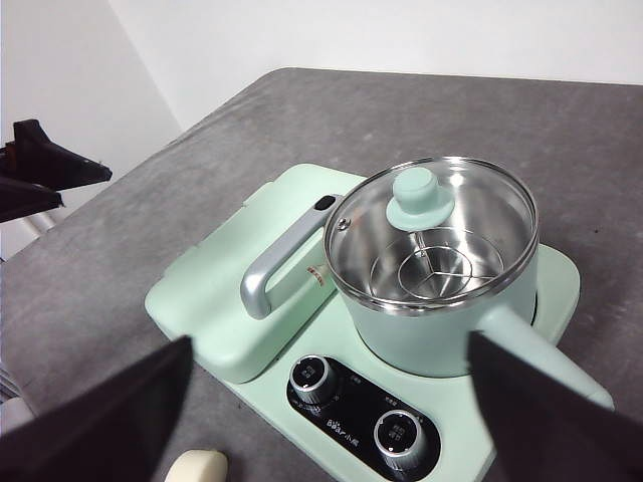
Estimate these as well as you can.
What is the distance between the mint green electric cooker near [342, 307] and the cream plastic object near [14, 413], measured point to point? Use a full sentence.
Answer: The distance from the mint green electric cooker near [342, 307] to the cream plastic object near [14, 413] is 418 mm.
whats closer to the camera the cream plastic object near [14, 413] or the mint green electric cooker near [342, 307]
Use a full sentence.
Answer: The cream plastic object near [14, 413] and the mint green electric cooker near [342, 307] differ in depth, and the closer of them is the mint green electric cooker.
